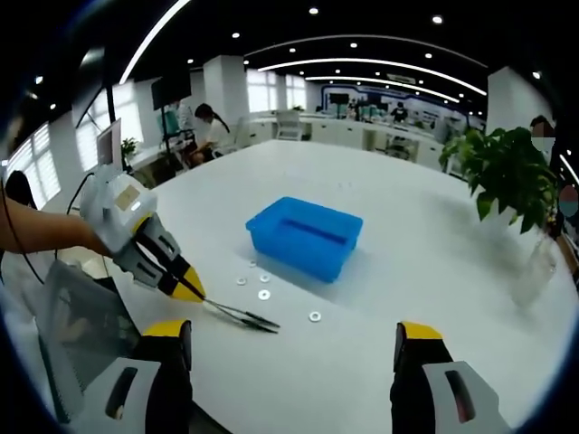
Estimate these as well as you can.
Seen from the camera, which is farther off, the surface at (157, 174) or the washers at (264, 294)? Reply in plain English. The surface at (157, 174) lies farther out.
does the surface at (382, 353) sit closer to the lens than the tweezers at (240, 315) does Yes
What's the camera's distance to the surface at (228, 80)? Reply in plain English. The camera is 3.010 meters from the surface at (228, 80).
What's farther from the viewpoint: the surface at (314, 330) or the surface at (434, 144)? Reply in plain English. Looks like the surface at (434, 144).
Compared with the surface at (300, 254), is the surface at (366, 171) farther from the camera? Yes
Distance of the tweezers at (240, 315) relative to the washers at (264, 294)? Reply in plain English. About 0.047 meters.
